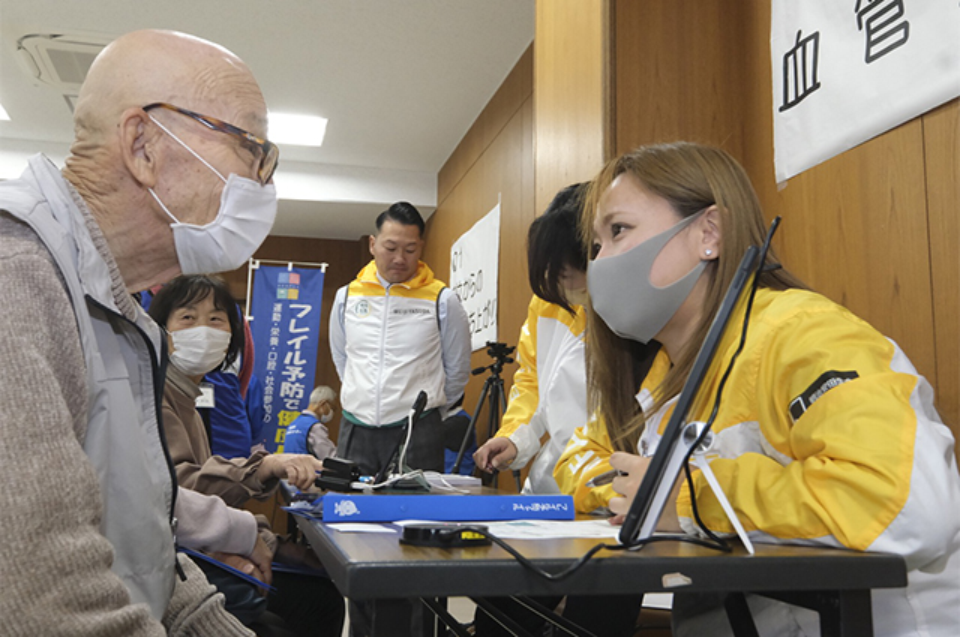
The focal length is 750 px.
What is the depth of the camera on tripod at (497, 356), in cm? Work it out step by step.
Edge pixels: (471, 374), (516, 347)
Actual span ≈ 23.9 cm
Span in the image = √((516 - 471)² + (374 - 347)²) = 52 px
Distance from the camera = focal length × actual span / span in the image = 750 × 23.9 / 52 = 344.7 cm
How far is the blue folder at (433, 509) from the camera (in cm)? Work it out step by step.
Edge pixels: (322, 507), (574, 507)
Actual span ≈ 32.3 cm
Span in the image = 574 - 322 = 252 px
Distance from the camera = focal length × actual span / span in the image = 750 × 32.3 / 252 = 96.1 cm
